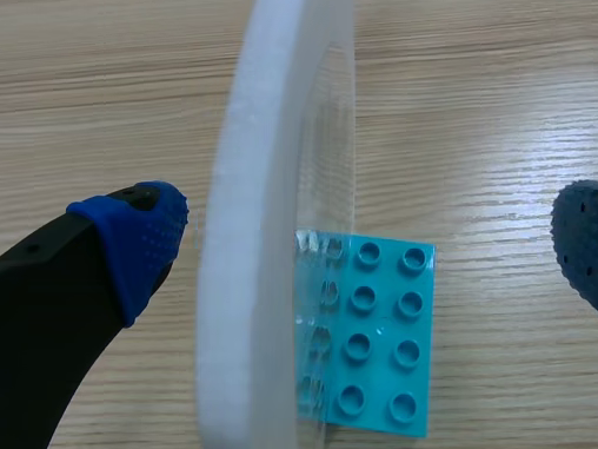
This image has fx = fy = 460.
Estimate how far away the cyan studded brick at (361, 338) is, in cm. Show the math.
True size ≈ 6.3 cm
Endpoints: (358, 429), (366, 236)
Size in pixels = sqrt((366 - 358)^2 + (429 - 236)^2) = 193 px
Depth = focal length * true size / size in pixels = 460 * 6.3 / 193 = 15.0 cm
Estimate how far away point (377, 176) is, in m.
0.211
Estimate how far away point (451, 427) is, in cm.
16.0
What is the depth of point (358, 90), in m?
0.236
